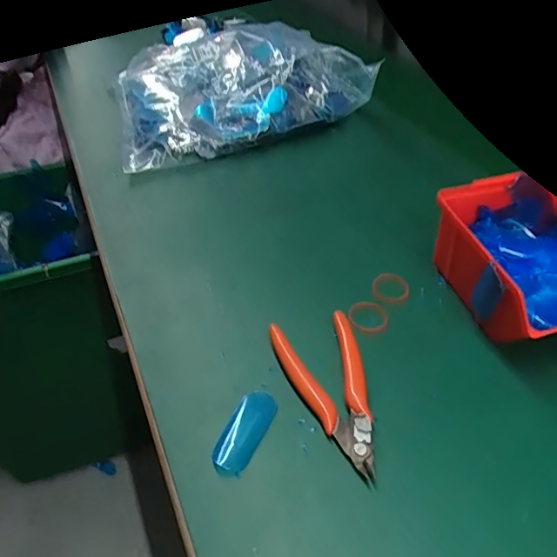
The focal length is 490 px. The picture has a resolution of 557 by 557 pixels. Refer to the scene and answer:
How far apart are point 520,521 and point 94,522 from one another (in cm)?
106.5

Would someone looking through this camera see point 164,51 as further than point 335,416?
Yes

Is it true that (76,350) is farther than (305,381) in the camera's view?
Yes

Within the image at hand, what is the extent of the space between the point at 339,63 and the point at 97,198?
0.323 m

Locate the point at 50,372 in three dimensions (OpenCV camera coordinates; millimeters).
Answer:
(-453, 186, 985)

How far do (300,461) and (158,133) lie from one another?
42.9 centimetres

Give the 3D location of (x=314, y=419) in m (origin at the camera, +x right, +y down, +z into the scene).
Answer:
(0.023, 0.090, 0.316)

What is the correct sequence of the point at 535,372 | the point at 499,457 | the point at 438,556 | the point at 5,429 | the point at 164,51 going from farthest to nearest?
1. the point at 5,429
2. the point at 164,51
3. the point at 535,372
4. the point at 499,457
5. the point at 438,556

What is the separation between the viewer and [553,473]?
0.934ft

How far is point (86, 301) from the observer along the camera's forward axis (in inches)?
32.97

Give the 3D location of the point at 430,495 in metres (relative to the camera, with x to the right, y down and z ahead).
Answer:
(0.085, 0.122, 0.279)

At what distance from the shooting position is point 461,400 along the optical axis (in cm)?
33.0

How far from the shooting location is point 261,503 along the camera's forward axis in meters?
0.279

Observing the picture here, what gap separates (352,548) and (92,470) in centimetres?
103.4

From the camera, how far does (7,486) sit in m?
1.121

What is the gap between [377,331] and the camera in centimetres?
36.5

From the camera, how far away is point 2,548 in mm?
1091

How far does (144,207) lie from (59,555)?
952 millimetres

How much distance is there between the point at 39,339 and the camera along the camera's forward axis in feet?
2.936

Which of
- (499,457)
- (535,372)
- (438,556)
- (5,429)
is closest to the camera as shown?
(438,556)

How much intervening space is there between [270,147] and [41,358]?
0.653 meters

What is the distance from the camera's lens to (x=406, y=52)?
56.1 cm
